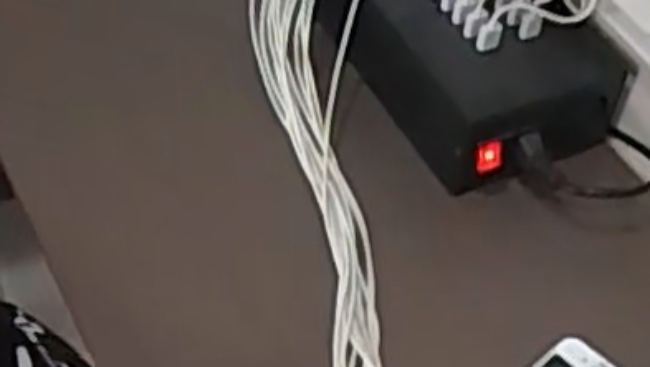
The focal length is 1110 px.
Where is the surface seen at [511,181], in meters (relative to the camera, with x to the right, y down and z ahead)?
(0.128, -0.001, 0.763)

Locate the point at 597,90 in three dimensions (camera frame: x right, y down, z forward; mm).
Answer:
(181, -62, 746)

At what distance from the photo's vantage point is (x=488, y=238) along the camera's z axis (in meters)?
0.753

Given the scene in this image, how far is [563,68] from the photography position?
2.405ft

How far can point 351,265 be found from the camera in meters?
0.695

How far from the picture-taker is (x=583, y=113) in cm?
76.0

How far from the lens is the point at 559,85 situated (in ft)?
2.376

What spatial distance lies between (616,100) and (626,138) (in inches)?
1.62

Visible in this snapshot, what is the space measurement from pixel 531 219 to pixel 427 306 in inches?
3.74

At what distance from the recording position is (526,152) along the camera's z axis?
745 mm

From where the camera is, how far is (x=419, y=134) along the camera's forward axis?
78.2cm

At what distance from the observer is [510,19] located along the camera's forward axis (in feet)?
2.494

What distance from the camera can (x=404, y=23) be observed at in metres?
0.763

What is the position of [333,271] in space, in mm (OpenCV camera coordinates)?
(5, 56, 700)

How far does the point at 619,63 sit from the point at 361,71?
183 mm
